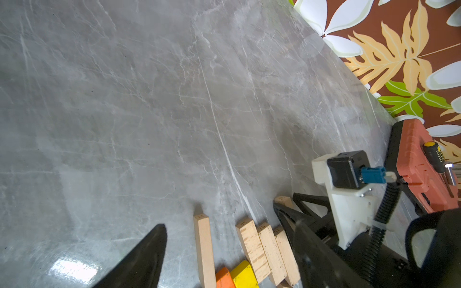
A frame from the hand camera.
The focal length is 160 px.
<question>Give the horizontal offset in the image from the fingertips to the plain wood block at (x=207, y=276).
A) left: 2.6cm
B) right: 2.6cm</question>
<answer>A</answer>
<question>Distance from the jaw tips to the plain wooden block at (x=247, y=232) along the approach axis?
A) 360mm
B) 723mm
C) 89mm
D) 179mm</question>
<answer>C</answer>
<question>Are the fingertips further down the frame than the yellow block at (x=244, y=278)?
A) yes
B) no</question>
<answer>B</answer>
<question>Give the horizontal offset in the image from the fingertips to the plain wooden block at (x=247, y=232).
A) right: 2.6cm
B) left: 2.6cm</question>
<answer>A</answer>
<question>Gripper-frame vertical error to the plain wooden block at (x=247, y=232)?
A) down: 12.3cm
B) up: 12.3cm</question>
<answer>A</answer>
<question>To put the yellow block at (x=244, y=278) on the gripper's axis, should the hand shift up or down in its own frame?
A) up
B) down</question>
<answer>B</answer>
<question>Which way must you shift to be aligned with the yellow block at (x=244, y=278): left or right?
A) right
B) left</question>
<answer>A</answer>
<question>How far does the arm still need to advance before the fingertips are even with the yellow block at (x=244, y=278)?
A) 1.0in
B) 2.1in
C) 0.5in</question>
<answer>B</answer>
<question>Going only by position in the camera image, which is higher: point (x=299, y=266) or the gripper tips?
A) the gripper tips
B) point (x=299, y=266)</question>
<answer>A</answer>
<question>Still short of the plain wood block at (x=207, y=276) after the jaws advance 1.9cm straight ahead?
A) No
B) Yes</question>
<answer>B</answer>
